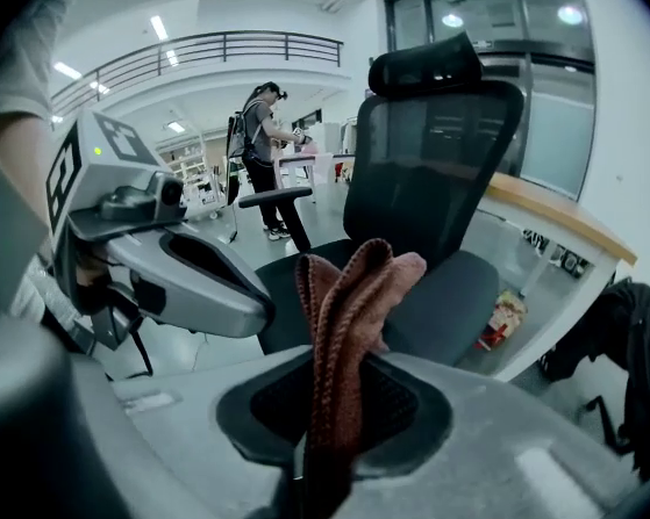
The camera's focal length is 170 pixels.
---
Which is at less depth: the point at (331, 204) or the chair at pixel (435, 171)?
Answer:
the chair at pixel (435, 171)
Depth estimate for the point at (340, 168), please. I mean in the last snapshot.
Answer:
12.7 feet
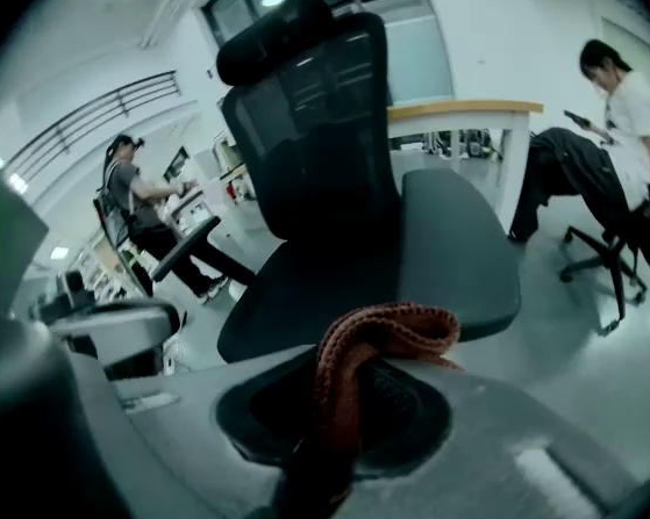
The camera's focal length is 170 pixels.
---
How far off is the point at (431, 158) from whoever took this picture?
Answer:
5.9 feet
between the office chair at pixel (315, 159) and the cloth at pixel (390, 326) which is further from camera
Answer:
the office chair
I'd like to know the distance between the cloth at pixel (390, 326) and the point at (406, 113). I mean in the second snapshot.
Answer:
1.5 feet
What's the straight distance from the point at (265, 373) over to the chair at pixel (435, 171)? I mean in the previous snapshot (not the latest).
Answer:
1.6 feet
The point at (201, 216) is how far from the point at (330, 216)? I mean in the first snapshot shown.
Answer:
7.8 feet
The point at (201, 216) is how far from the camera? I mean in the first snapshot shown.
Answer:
9.2 feet
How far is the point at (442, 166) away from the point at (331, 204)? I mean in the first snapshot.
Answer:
7.8 feet
